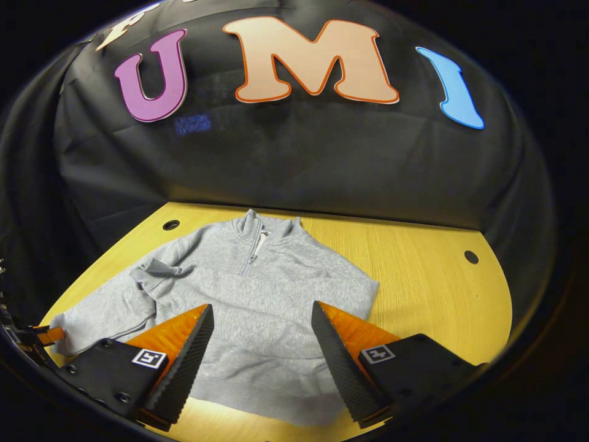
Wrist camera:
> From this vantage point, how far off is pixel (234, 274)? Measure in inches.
roughly 13.7 in
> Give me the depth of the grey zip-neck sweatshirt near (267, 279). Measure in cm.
roughly 34.3 cm
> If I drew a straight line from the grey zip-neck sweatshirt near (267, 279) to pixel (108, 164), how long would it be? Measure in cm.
roughly 71.1 cm
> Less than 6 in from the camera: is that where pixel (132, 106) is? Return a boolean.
false
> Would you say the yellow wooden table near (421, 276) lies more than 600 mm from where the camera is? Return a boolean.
false
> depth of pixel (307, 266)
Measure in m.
roughly 0.360 m
